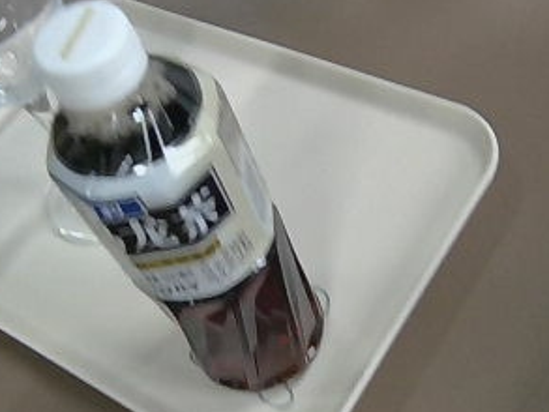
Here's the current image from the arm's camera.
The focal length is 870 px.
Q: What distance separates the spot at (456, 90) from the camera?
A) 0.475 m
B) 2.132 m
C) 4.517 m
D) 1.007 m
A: A)
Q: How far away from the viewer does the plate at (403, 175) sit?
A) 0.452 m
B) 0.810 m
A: A)
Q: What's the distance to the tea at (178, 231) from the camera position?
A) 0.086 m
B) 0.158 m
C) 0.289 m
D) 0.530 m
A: C)
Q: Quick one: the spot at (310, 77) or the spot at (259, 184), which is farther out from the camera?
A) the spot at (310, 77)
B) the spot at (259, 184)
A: A)
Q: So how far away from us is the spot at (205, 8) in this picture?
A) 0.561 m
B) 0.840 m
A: A)
